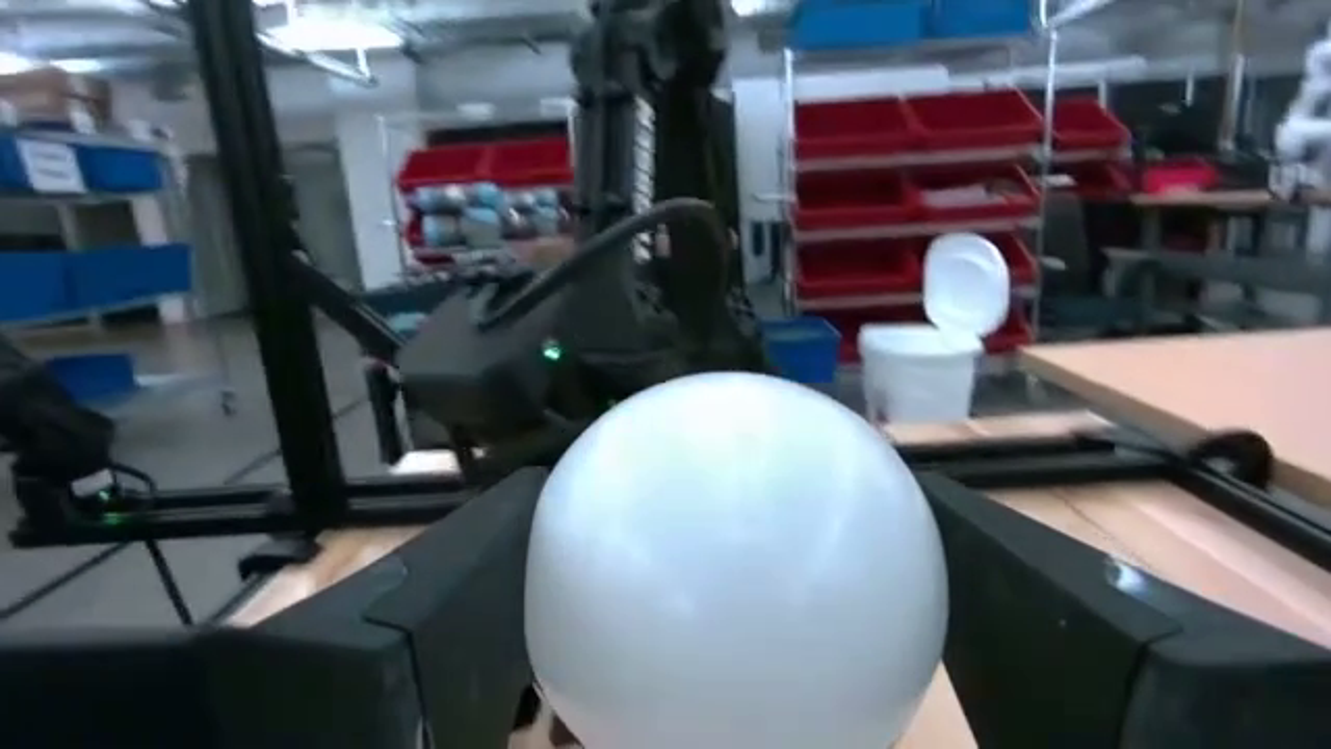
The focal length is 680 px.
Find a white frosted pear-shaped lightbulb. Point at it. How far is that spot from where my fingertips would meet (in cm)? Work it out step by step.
Where the fingertips would meet: pixel (731, 490), depth ≈ 10.9 cm
White frosted pear-shaped lightbulb: pixel (737, 575), depth ≈ 8.0 cm
Ahead = object depth − fingertip depth = 8.0 − 10.9 = -2.9 cm
Right of the fingertips ≈ -0.2 cm
Down from the fingertips ≈ 0.5 cm
Straight-line distance = √(ahead² + right² + down²) = √((-2.9)² + (-0.2)² + 0.5²) = 2.9 cm
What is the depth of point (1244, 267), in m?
2.772
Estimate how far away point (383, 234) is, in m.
4.457
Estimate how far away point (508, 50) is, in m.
4.440
